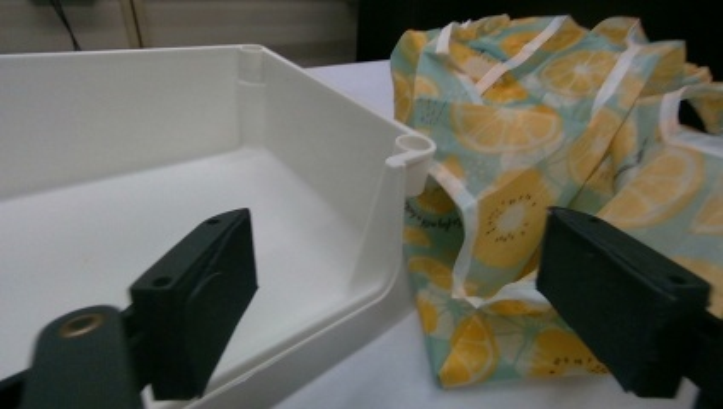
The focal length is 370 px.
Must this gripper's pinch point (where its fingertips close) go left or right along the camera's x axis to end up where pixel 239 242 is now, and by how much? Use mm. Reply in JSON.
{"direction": "left", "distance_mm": 38}

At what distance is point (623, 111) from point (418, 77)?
0.382ft

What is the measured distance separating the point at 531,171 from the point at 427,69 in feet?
0.262

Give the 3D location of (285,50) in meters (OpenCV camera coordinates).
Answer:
(-0.343, -0.697, 1.661)

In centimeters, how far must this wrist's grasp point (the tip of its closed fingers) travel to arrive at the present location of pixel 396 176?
4.7

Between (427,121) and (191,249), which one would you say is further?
(427,121)

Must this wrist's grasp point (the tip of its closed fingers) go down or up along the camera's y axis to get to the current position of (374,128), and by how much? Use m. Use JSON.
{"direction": "up", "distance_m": 0.048}

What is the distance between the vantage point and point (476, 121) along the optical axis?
182 millimetres

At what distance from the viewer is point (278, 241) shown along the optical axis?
228 millimetres

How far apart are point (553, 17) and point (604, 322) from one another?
0.886 feet

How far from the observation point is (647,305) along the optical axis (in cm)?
6.5

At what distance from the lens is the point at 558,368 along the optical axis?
0.530 ft

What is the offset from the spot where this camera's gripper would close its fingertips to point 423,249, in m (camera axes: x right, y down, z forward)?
(0.026, 0.018, 0.099)

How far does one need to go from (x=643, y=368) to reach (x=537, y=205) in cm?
11.7

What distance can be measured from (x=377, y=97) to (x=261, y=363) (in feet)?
1.215

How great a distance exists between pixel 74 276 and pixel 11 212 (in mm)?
77

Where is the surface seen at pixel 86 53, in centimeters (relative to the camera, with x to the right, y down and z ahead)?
(-17.0, -9.3, 22.6)

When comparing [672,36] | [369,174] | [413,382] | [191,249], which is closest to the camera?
[191,249]

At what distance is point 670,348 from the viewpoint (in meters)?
0.065

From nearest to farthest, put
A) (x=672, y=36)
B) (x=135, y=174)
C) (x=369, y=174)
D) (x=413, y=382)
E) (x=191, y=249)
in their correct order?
(x=191, y=249) < (x=413, y=382) < (x=369, y=174) < (x=135, y=174) < (x=672, y=36)

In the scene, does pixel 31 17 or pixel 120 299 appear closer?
pixel 120 299

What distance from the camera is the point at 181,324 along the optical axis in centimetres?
6.2

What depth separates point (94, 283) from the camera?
0.190 metres

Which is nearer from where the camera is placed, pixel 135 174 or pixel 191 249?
pixel 191 249

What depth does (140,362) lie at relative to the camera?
62 millimetres

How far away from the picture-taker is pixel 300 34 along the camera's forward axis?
5.478 feet

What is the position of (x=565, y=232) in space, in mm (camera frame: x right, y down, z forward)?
(48, 7, 86)
